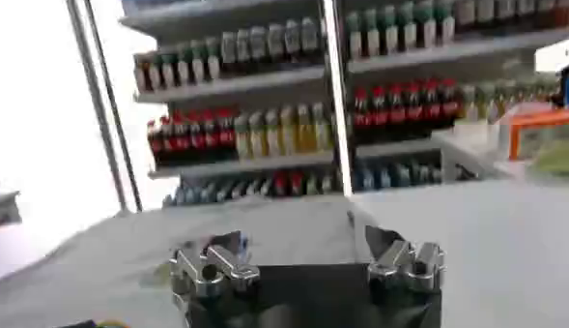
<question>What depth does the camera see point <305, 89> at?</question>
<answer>136.4 cm.</answer>
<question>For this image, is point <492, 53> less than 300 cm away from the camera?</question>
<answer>Yes.</answer>
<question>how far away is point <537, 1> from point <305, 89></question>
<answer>88.8 cm.</answer>
